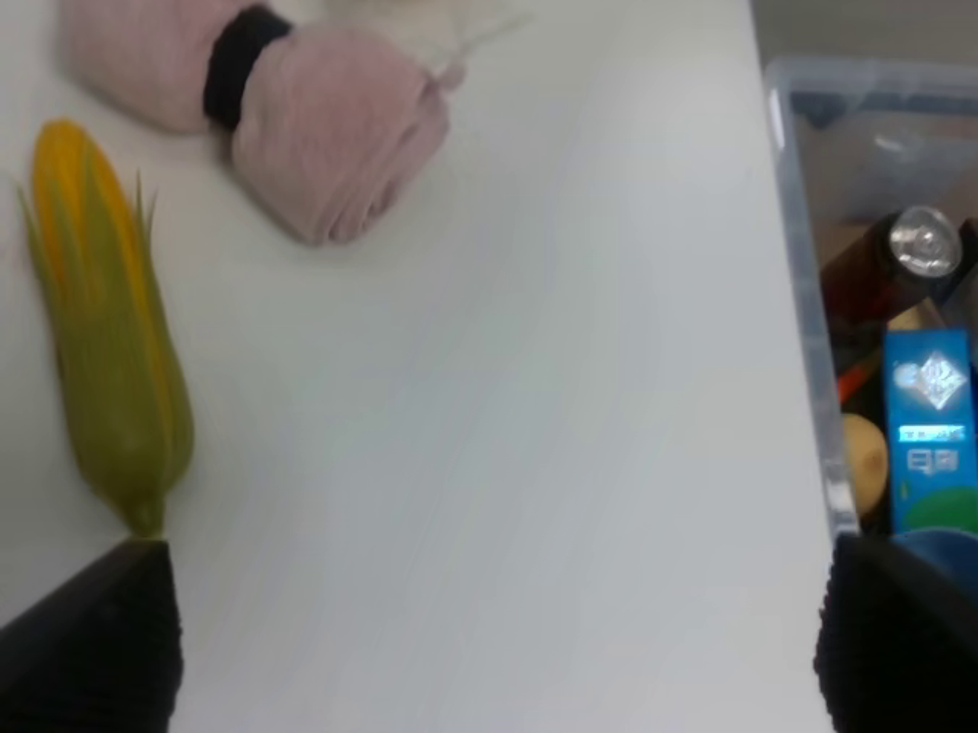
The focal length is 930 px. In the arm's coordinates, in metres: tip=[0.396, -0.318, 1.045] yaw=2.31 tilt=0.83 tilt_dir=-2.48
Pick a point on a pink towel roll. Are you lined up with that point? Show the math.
Pink towel roll: pixel (262, 101)
Where the gripper would land if it went straight down: below the picture
Gap right in the picture ≈ -0.077 m
Gap up in the picture ≈ 0.256 m
Picture right, in the arm's axes = (cos(yaw), sin(yaw)) = (cos(2.31), sin(2.31)) = (-0.674, 0.739)
Picture up, in the arm's axes = (-sin(yaw), cos(yaw)) = (-0.739, -0.674)
Move = gap right × picture right + gap up × picture up = -0.077 × (-0.674, 0.739) + 0.256 × (-0.739, -0.674) = (-0.137, -0.229) m
Goal = tip + move = (0.396, -0.318) + (-0.137, -0.229) = (0.259, -0.547) m
Length of the move = √((-0.137)² + (-0.229)²) = 0.267 m
Lined up (within 0.02 m)? 0.267 ≥ 0.02, so no
